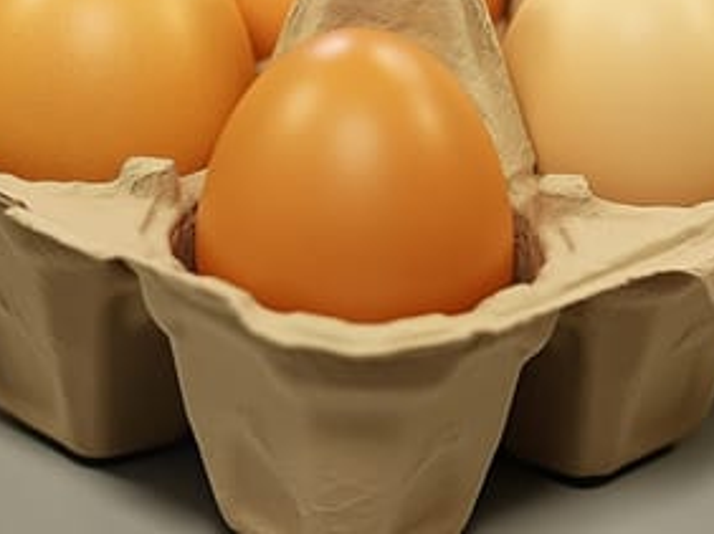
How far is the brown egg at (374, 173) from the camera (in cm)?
42.1
